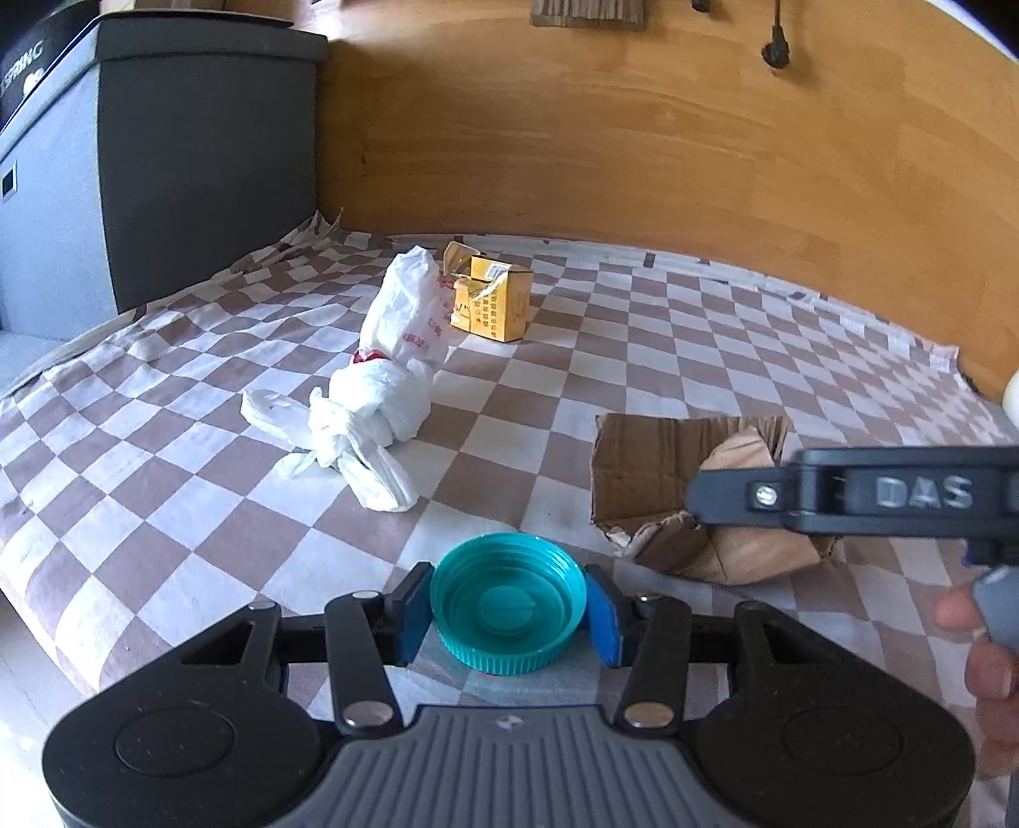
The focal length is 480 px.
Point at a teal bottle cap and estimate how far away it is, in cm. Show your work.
Position in the image: (508, 610)
Opposite edges: (502, 533), (515, 675)
Size in the image = √((515 - 502)² + (675 - 533)²) = 143 px
Real size ≈ 4.4 cm
Distance = focal length · real size / size in the image = 480 · 4.4 / 143 = 14.8 cm
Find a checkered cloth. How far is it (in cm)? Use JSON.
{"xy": [192, 446], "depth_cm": 21.8}
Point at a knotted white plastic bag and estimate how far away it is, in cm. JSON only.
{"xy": [376, 383], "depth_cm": 21.1}
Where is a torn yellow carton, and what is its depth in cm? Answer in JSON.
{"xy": [494, 303], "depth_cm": 33.2}
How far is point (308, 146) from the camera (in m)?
0.511
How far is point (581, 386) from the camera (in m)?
0.297
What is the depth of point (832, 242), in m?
0.437
